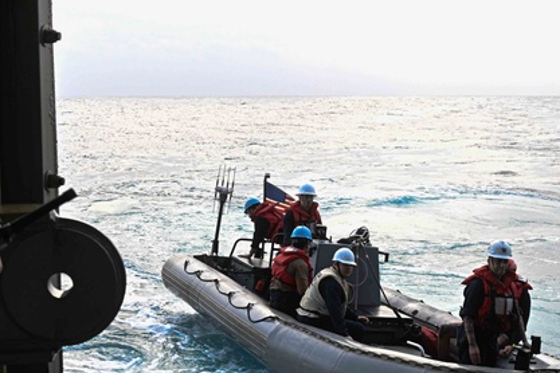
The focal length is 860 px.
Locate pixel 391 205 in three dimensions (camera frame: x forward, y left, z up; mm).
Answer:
(35632, -4477, -781)

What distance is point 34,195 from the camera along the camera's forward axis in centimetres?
283

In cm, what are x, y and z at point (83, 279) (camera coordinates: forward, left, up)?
(206, 48, -23)

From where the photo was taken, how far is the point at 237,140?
78440 millimetres

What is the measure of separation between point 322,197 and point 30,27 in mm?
35555

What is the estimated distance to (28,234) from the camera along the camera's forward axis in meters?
2.02

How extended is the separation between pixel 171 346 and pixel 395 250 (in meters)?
12.3

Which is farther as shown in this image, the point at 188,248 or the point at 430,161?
the point at 430,161

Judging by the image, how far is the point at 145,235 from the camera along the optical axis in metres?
28.8

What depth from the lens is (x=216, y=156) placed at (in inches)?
2427

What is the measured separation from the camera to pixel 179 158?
59198 mm

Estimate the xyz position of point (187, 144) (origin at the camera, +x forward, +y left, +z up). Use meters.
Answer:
(74.55, 8.16, 3.70)

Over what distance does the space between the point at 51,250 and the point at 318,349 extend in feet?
30.1

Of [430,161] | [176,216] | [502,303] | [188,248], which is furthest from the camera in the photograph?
[430,161]

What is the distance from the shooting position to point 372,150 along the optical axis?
64919mm

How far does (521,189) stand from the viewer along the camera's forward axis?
135ft

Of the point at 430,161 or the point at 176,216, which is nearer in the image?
the point at 176,216

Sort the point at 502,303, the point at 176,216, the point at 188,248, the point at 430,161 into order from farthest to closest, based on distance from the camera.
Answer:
the point at 430,161 > the point at 176,216 > the point at 188,248 > the point at 502,303

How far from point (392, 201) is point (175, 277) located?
70.7 feet

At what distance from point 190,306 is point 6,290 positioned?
14.8 metres

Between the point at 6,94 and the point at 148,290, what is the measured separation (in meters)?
17.3

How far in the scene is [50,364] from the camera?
114 inches

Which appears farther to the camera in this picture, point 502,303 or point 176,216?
point 176,216
